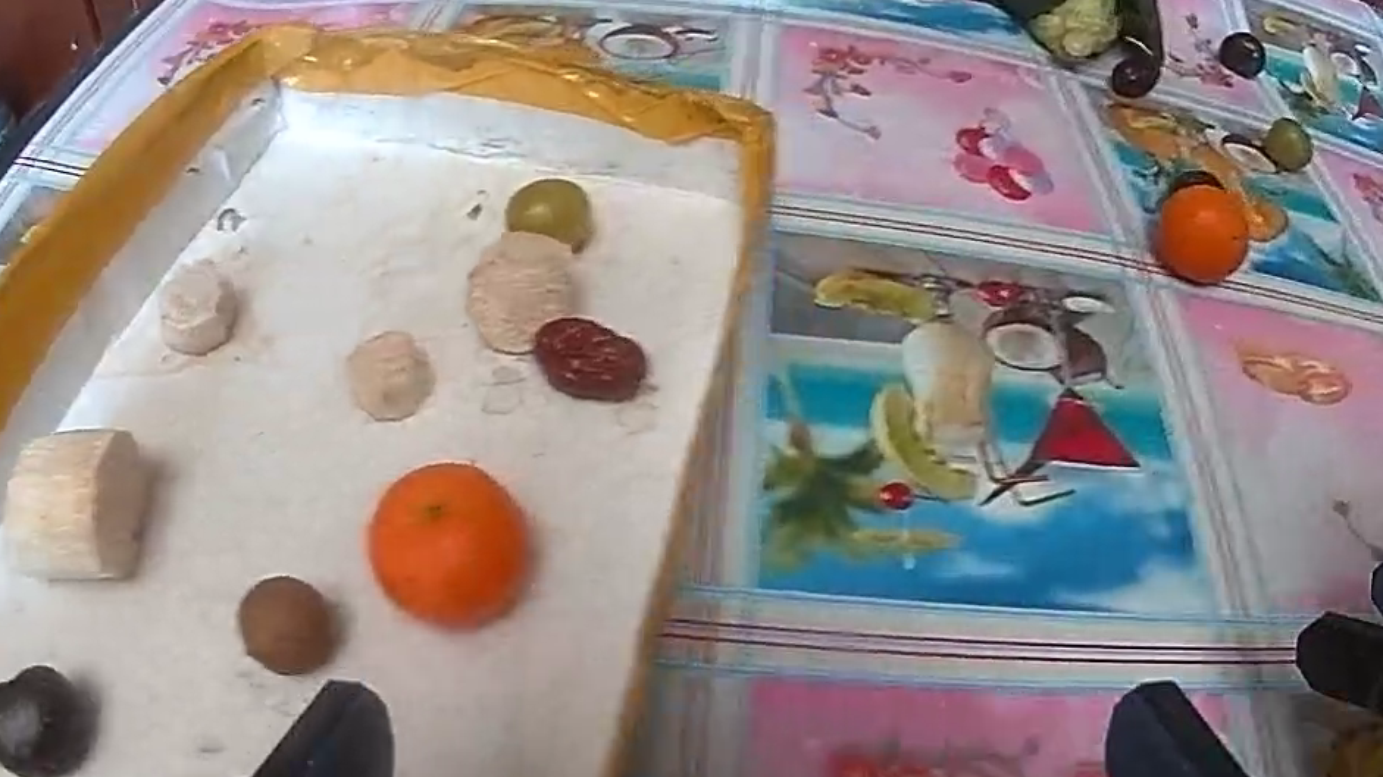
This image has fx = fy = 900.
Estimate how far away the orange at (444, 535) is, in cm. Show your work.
Physical size ≈ 3.5 cm
Edge pixels: (412, 471), (487, 622)
Size in the image = √((487 − 412)² + (622 − 471)²) = 169 px
Distance from the camera = focal length × physical size / size in the image = 900 × 3.5 / 169 = 18.6 cm
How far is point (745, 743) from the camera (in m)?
0.184
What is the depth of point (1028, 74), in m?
0.380
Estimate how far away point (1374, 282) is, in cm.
32.6
